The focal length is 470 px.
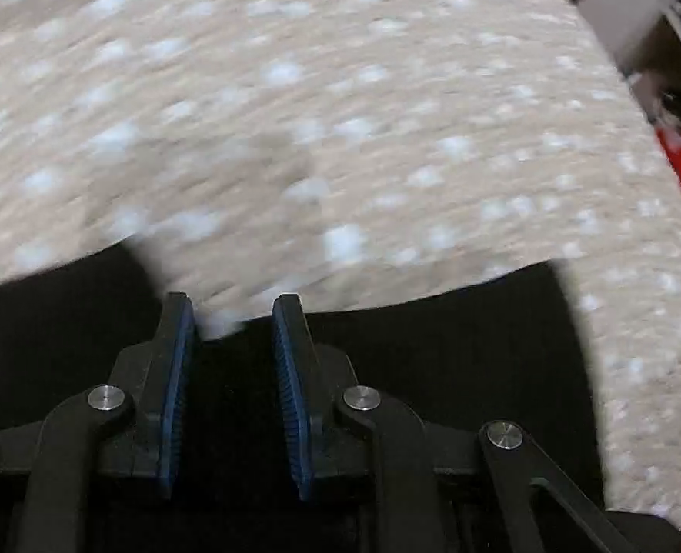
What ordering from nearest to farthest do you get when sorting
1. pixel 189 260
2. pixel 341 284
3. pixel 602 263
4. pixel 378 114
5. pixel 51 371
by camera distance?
pixel 51 371 → pixel 189 260 → pixel 341 284 → pixel 378 114 → pixel 602 263

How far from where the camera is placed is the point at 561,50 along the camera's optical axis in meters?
0.335

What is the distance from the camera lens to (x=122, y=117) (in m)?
0.173

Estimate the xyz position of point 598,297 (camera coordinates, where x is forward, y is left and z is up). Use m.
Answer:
(0.241, -0.148, -0.017)

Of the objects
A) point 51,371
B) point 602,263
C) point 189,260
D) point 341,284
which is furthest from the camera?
point 602,263

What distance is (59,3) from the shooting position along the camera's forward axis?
0.181 meters

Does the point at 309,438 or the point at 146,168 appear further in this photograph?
the point at 146,168

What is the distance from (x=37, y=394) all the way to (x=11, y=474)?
55 mm

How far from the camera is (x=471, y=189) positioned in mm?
231

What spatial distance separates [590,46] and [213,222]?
39.3cm

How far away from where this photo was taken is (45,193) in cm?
14.9

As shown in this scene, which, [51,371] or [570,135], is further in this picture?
[570,135]

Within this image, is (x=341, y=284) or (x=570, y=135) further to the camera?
(x=570, y=135)

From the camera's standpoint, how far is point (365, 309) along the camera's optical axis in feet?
0.573

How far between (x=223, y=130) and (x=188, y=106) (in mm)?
19

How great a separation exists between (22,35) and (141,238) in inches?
5.06

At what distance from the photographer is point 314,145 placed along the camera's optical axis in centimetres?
20.4

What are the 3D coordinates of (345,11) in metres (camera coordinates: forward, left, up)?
(0.254, -0.009, 0.156)

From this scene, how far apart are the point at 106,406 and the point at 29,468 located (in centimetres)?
1.8

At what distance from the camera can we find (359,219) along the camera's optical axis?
0.198 m

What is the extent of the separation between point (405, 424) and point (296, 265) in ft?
0.354

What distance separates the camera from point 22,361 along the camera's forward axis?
10.9 cm

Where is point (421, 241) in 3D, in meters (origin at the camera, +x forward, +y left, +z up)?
(0.207, -0.036, 0.015)
